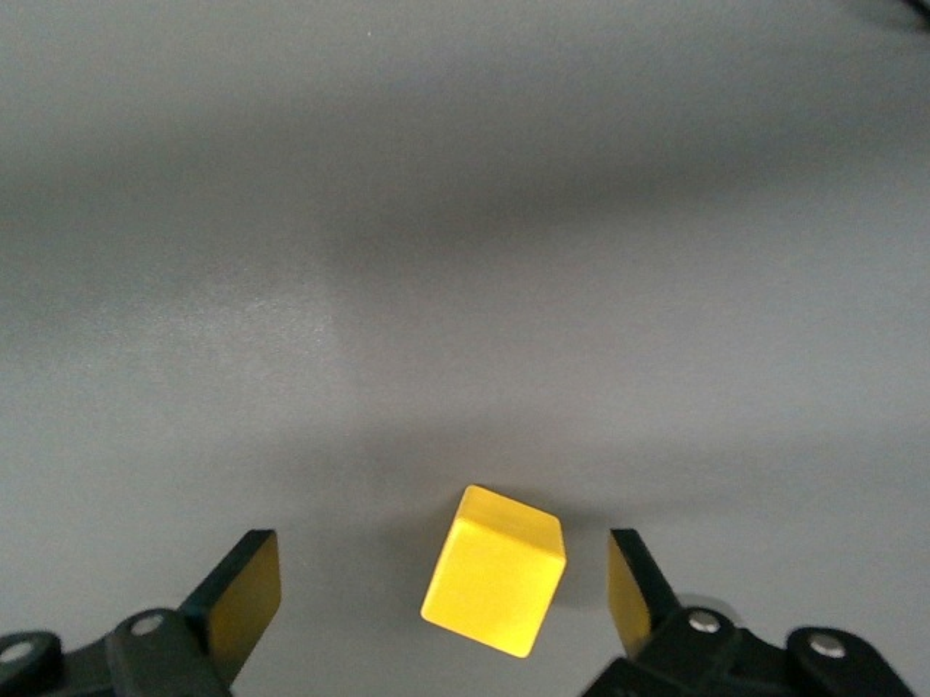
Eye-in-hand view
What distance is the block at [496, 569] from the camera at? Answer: About 232 mm
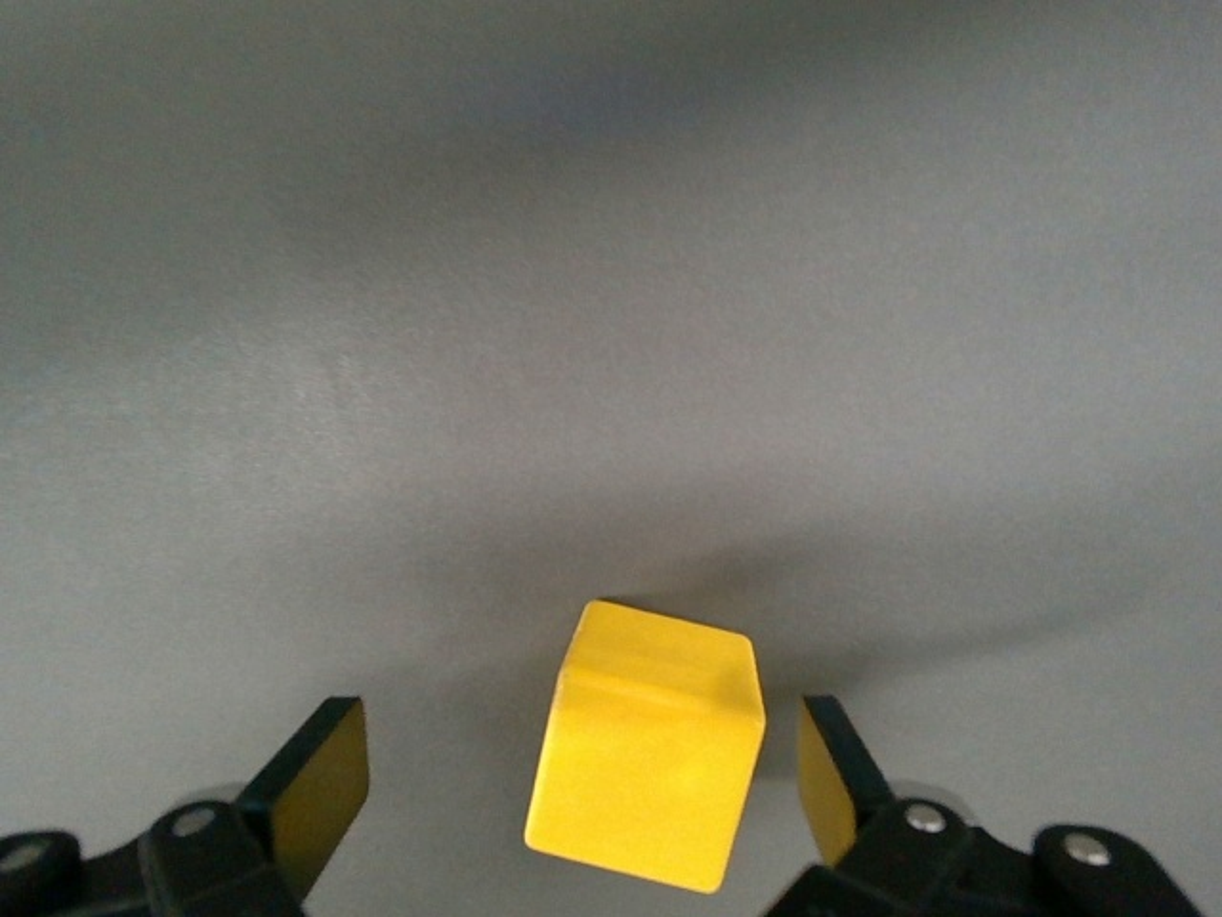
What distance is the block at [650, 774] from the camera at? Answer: About 167 mm
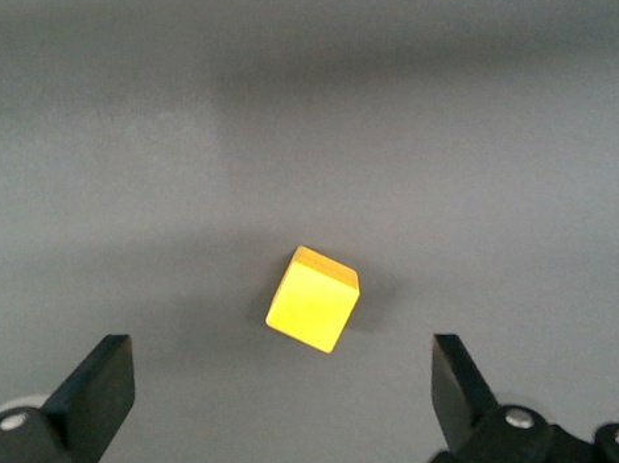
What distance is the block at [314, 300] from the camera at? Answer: About 345 mm
